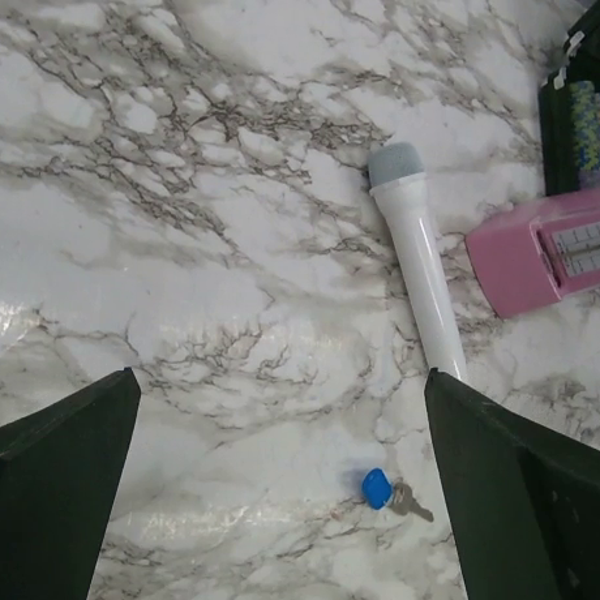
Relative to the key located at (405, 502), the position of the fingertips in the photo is higher.
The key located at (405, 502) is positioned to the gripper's right.
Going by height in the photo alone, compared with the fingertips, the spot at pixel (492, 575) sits lower.
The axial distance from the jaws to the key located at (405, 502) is 73 millimeters.
